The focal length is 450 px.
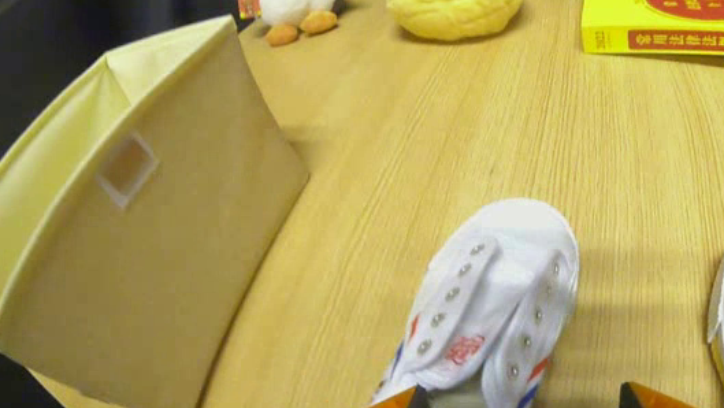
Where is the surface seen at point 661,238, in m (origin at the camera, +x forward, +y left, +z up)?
(0.255, -0.201, -0.028)

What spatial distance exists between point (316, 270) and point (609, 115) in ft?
0.95

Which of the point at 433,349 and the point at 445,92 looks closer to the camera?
the point at 433,349

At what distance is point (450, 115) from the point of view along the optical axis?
405 mm

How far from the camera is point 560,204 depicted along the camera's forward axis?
302 mm

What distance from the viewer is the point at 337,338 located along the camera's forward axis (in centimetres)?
28.3

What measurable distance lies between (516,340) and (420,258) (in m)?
0.14

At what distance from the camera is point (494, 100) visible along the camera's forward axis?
402 mm

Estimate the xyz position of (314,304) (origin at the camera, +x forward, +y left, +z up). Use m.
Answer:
(0.306, 0.036, -0.078)

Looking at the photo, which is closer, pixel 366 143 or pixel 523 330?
pixel 523 330

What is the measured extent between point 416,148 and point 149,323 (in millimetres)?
267

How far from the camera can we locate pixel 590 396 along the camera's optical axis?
0.679 ft

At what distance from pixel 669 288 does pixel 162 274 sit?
317mm

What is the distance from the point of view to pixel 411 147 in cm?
39.1

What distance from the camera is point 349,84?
49.2cm

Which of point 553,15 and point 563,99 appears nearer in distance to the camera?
point 563,99

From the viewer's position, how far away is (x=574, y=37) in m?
0.44

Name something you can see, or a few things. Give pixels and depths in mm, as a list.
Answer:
- beige fabric storage box (134,237): 233 mm
- round table (668,154): 299 mm
- yellow book (693,19): 332 mm
